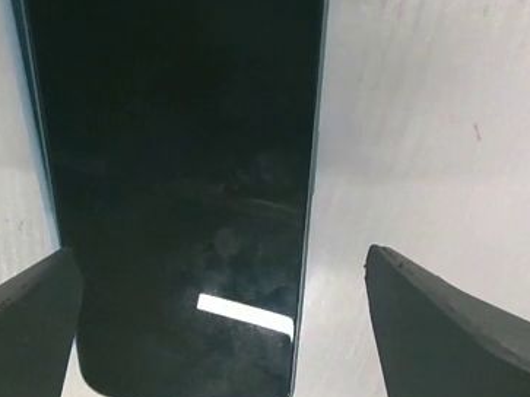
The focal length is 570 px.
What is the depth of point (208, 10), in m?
0.13
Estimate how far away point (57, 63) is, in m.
0.14
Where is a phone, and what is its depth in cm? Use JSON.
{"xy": [173, 41], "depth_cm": 13.6}
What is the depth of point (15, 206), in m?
0.18
